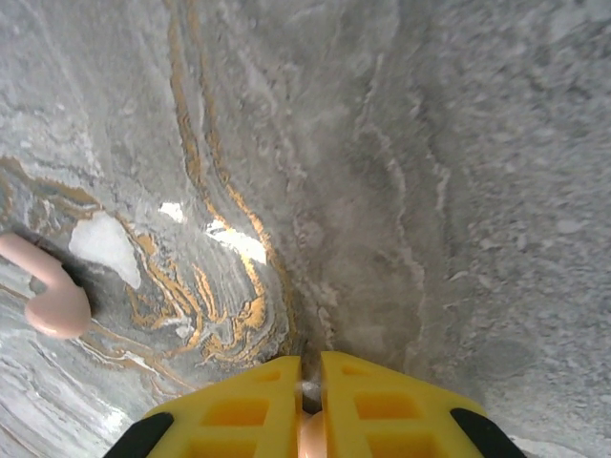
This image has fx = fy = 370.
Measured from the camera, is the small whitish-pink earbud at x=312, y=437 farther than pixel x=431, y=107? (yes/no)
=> yes
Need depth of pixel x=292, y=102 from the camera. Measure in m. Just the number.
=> 0.070
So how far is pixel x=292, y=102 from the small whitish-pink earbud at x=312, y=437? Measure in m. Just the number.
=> 0.081
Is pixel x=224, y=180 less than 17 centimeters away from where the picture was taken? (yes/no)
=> yes
